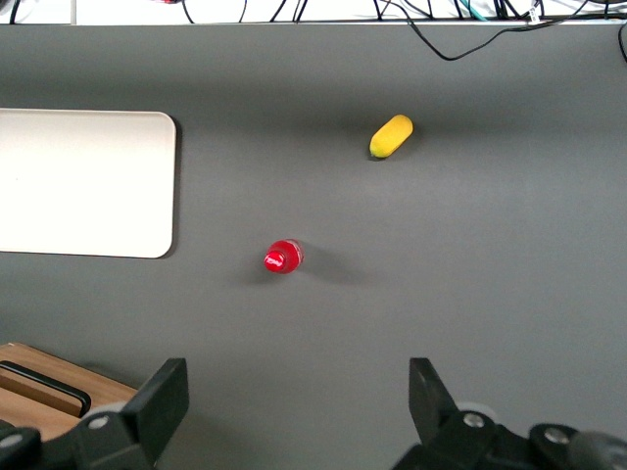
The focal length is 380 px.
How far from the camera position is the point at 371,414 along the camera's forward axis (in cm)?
68.3

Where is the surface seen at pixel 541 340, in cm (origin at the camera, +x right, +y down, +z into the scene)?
(39.9, 18.8, 66.9)

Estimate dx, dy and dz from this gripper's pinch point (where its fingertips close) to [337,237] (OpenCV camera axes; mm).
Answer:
(45, -49, 527)

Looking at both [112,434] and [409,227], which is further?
[409,227]

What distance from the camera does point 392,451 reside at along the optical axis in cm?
68.2

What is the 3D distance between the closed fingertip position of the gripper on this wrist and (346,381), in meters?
0.573

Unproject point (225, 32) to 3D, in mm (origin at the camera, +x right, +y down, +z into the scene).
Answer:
(-169, -371, 685)

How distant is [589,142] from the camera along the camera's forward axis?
661 millimetres

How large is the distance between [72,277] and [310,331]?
456 mm

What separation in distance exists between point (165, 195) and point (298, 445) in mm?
520

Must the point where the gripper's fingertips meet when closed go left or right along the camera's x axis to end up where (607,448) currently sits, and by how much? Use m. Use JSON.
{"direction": "right", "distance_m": 0.077}

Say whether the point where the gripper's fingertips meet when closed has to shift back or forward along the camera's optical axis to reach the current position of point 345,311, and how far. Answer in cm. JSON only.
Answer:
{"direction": "forward", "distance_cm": 52.8}

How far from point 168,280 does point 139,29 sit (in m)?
0.467

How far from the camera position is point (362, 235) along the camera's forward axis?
0.680m

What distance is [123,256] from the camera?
0.697 meters

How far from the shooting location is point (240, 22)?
0.689m

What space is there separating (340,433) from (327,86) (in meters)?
0.631

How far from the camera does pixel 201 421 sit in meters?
0.696

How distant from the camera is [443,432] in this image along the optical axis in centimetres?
9.1

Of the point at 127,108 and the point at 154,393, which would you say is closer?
the point at 154,393

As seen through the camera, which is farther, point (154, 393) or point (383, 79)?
point (383, 79)

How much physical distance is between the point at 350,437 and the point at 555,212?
0.548m

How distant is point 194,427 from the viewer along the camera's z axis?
2.284 ft

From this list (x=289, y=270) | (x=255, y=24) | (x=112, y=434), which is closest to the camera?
(x=112, y=434)

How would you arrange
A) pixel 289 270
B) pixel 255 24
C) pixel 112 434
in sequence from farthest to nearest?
pixel 255 24 > pixel 289 270 > pixel 112 434

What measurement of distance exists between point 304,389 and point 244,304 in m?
0.190

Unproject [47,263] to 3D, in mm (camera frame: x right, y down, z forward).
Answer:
(-510, 54, 705)
